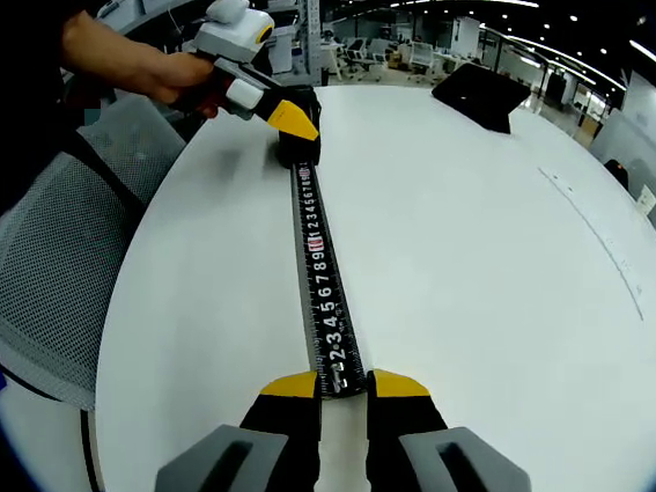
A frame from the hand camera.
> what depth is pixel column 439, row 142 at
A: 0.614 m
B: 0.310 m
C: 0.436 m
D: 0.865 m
B: 0.310 m
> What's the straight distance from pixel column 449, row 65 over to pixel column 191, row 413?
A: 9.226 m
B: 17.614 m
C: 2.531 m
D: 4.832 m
D: 4.832 m
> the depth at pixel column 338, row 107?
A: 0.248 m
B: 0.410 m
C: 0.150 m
B: 0.410 m
